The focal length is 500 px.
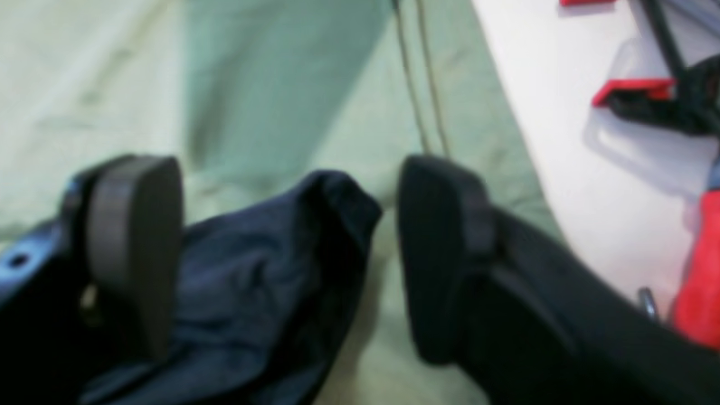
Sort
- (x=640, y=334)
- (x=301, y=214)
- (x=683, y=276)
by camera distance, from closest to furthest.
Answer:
(x=640, y=334), (x=301, y=214), (x=683, y=276)

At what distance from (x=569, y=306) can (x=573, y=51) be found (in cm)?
28.2

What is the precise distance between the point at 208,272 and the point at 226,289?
0.038ft

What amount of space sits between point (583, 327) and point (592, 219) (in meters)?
0.218

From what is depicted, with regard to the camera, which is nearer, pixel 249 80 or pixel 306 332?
pixel 306 332

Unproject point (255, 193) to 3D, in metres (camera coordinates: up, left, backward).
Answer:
(0.004, 0.055, -0.254)

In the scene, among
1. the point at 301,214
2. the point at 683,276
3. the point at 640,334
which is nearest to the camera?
the point at 640,334

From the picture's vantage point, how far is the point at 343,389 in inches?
8.46

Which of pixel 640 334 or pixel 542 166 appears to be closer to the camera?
pixel 640 334

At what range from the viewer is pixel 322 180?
0.198 m

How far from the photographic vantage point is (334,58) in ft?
0.985

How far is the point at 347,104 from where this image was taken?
286mm

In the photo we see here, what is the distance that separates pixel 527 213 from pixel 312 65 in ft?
0.477

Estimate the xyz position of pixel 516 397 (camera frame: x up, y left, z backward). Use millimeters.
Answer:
(-29, -23, -78)

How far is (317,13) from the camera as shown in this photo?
31.5 centimetres

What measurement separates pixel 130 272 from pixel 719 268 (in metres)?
0.263

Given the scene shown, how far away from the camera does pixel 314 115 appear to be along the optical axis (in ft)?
0.922

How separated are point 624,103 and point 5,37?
36.7 cm

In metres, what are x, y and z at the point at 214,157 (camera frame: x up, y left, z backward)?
(0.024, 0.080, -0.262)

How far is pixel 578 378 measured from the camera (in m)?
0.065

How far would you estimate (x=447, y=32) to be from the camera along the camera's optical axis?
31.4cm

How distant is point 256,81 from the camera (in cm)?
28.8

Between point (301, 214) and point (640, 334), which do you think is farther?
point (301, 214)
